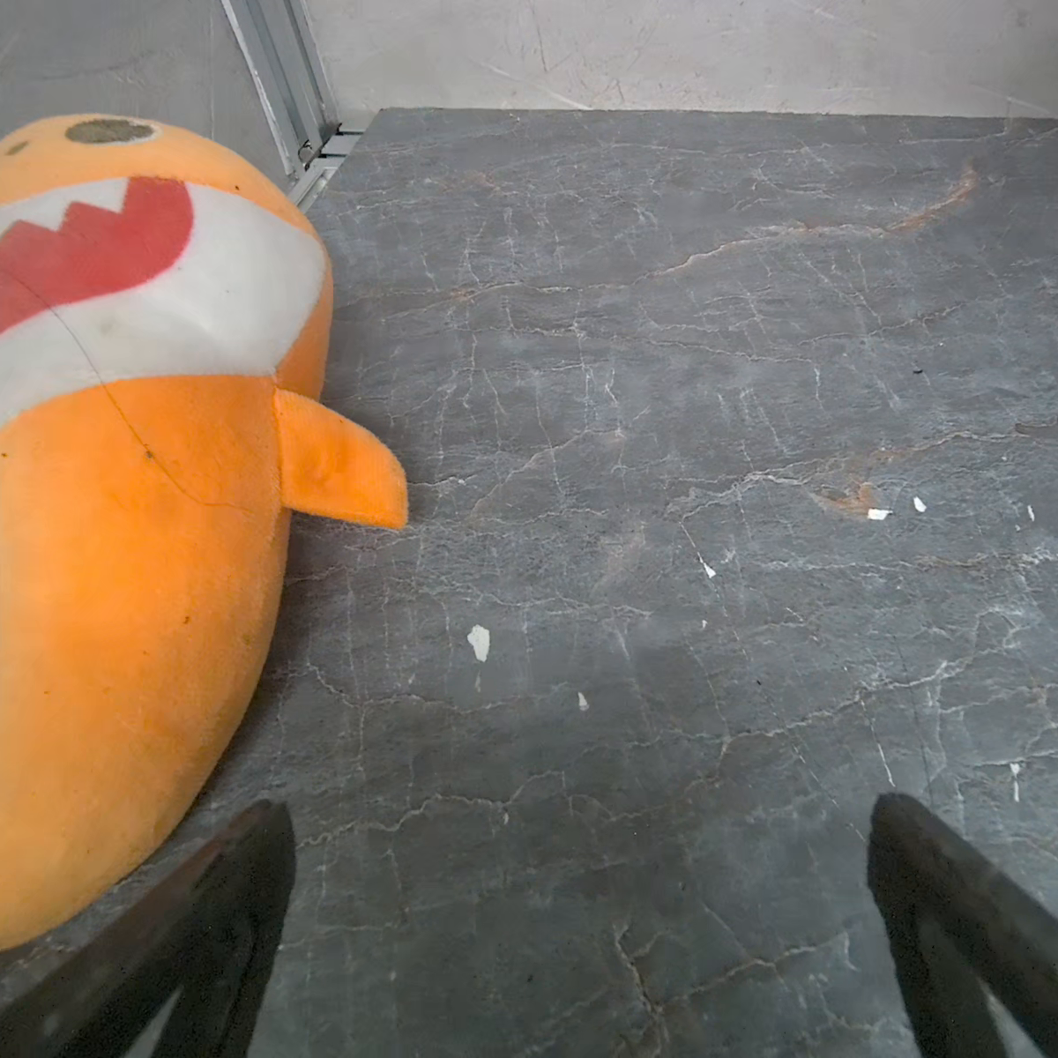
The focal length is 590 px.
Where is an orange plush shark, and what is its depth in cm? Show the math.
Position in the image: (126, 549)
Endpoints: (106, 891), (160, 123)
Apparent span = sqrt((160 - 106)^2 + (891 - 123)^2) = 770 px
Real span: about 18.7 cm
Depth = focal length * real span / apparent span = 590 * 18.7 / 770 = 14.3 cm
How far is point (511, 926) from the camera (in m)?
0.133
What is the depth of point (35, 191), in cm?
14.7
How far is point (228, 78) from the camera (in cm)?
34.3
